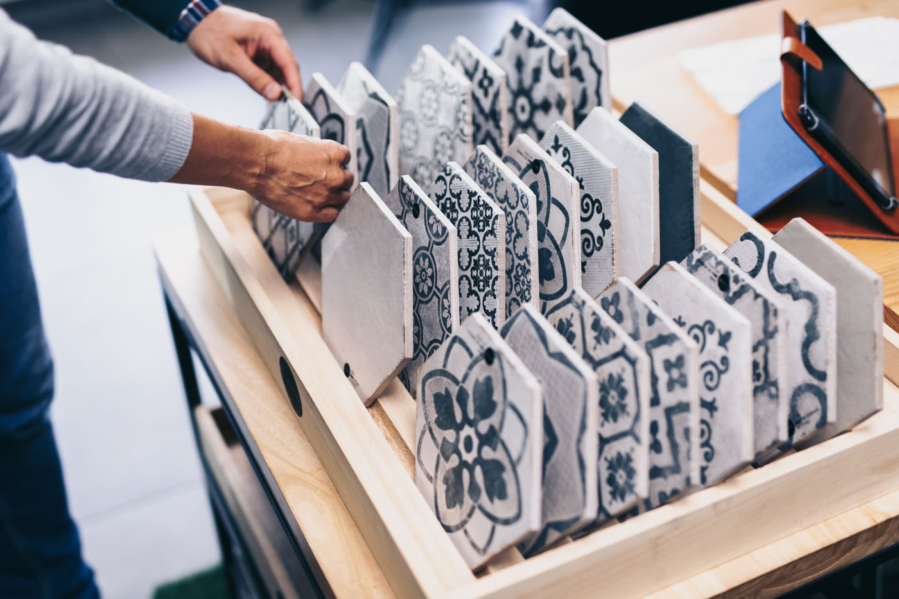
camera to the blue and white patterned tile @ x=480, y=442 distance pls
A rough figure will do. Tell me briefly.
The range from the camera to the blue and white patterned tile @ x=480, y=442 is 1.1 metres.
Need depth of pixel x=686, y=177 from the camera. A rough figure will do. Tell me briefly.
Pixel x=686, y=177 appears at a camera distance of 1.3 metres.
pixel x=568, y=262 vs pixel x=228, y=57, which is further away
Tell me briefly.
Measured from the camera, the farther of pixel x=568, y=262 and pixel x=228, y=57 is pixel x=228, y=57.
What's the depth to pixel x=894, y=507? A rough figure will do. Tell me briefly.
Pixel x=894, y=507 lies at roughly 1.2 metres from the camera.
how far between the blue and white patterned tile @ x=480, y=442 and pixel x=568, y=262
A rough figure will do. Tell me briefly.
The distance of the blue and white patterned tile @ x=480, y=442 from pixel x=568, y=262 is about 0.2 metres.
